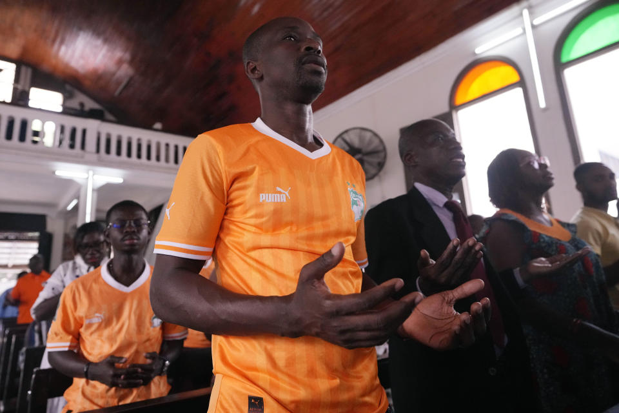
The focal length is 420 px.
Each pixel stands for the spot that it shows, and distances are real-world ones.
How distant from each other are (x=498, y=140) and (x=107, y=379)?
4.06m

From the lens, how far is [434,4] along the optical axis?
14.6 ft

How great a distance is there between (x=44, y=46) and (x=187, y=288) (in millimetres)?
9359

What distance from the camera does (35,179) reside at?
7.76m

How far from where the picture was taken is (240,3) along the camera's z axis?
198 inches

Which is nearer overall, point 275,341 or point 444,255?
point 275,341

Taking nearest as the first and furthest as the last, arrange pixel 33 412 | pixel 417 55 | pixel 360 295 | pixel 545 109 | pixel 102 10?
pixel 360 295, pixel 33 412, pixel 545 109, pixel 417 55, pixel 102 10

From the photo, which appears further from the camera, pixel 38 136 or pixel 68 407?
pixel 38 136

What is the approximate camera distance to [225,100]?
6.87 metres

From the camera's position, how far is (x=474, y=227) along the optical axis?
2.89 meters

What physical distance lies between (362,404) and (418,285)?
0.38 meters

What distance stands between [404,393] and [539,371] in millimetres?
725

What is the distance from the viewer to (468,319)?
85 cm

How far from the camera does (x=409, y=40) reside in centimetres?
492

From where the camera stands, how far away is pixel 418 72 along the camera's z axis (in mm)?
5066

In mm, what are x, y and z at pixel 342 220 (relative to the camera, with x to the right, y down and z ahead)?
(67, 28, 858)

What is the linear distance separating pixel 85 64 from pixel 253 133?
28.5 feet

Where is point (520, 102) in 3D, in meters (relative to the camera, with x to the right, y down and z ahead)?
(2.08, -1.02, 4.14)

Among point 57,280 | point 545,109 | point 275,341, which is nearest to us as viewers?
point 275,341

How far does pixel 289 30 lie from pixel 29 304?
6.21 meters

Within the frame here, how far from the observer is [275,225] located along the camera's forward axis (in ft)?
2.58

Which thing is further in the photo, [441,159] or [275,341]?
[441,159]

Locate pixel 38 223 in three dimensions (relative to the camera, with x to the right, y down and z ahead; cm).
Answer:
(-614, 39, 949)
